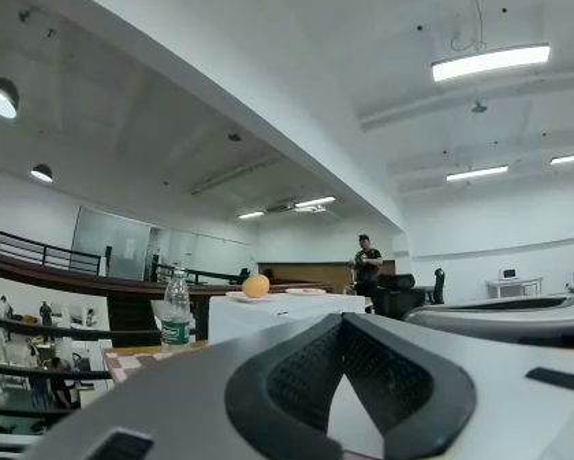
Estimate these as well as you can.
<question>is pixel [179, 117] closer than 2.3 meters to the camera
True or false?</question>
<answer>False.</answer>
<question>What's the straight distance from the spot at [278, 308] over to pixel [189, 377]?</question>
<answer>A straight line from the spot at [278, 308] to pixel [189, 377] would be 0.45 meters long.</answer>
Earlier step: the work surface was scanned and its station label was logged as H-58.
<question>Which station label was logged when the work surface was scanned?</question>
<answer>The station label logged was H-58.</answer>
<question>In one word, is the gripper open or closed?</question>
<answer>Closed</answer>
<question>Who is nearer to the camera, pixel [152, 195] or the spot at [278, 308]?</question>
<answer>Out of pixel [152, 195] and the spot at [278, 308], closest to the camera is the spot at [278, 308].</answer>
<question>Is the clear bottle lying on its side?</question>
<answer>No, it's upright</answer>
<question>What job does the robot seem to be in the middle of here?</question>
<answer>Probably picking up a round fruit</answer>
